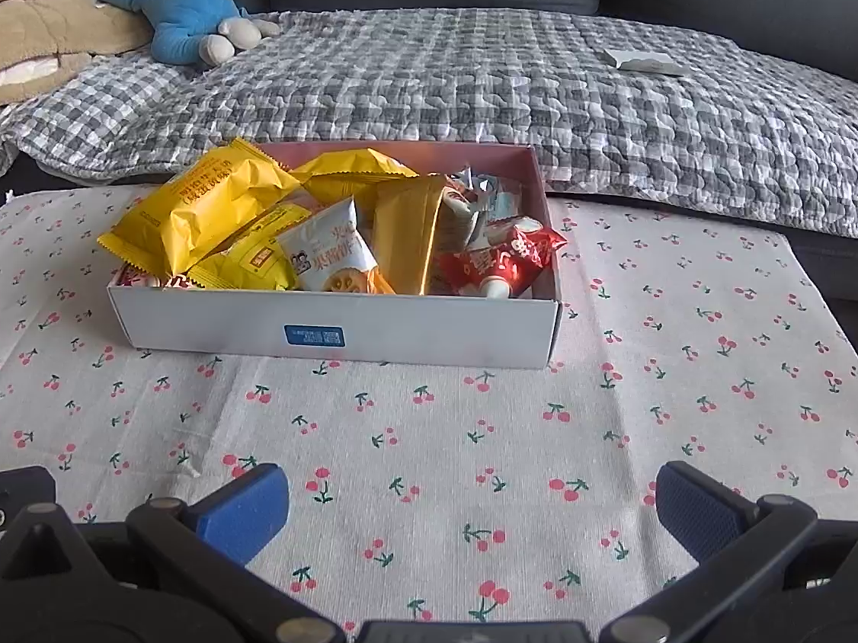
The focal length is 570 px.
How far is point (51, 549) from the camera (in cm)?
6.8
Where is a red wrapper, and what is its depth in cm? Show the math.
Pixel: (516, 260)
Endpoints: (452, 285), (565, 242)
Size in pixels = √((565 − 452)² + (285 − 242)²) = 121 px
Real size ≈ 6.8 cm
Distance from the camera = focal length × real size / size in pixels = 570 × 6.8 / 121 = 32.0 cm
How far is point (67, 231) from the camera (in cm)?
41.1
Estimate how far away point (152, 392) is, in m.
0.289
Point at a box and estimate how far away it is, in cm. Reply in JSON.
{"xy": [474, 331], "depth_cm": 29.2}
